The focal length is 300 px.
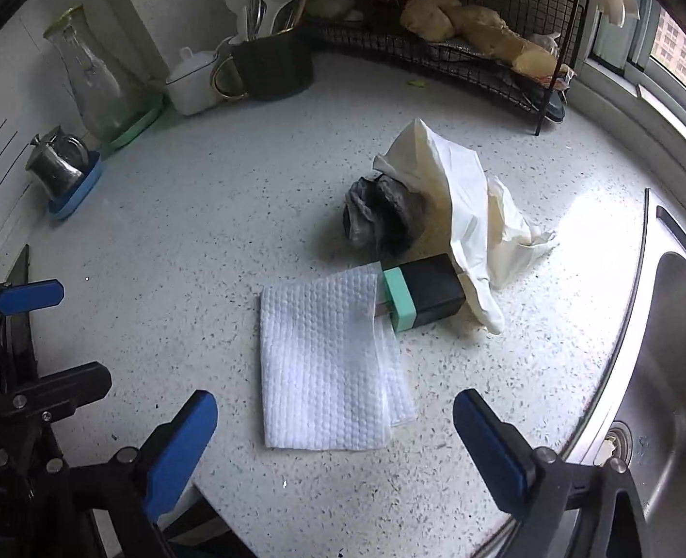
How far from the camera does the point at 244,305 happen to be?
0.623 feet

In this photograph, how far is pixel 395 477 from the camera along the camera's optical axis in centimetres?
12.9

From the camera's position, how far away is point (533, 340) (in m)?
0.153

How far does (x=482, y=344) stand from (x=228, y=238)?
197 mm

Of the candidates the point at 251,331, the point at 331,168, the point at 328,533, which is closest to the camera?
the point at 328,533

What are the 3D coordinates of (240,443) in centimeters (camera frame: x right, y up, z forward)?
(-6.1, -9.6, 14.6)

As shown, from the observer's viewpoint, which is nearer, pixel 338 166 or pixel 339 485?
pixel 339 485

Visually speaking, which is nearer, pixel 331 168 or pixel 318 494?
pixel 318 494

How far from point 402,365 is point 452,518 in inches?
3.76

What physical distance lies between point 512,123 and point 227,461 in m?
0.399

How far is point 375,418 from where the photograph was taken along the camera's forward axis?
0.466 ft

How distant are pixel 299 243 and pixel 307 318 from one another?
6.2 centimetres

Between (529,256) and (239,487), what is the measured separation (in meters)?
0.227

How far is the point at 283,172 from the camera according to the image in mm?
247

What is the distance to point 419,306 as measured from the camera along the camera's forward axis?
0.458 feet

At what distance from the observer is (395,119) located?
0.267m

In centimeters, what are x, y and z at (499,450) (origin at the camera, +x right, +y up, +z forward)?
(4.7, -4.9, 6.7)

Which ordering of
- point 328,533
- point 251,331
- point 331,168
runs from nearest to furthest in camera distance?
1. point 328,533
2. point 251,331
3. point 331,168

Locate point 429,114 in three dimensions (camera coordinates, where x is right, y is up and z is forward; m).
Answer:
(0.091, 0.175, 0.268)

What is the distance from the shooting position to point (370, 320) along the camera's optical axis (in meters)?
0.153

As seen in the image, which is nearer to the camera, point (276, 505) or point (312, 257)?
point (276, 505)

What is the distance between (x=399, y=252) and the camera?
177 millimetres

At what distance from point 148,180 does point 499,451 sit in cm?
38.7
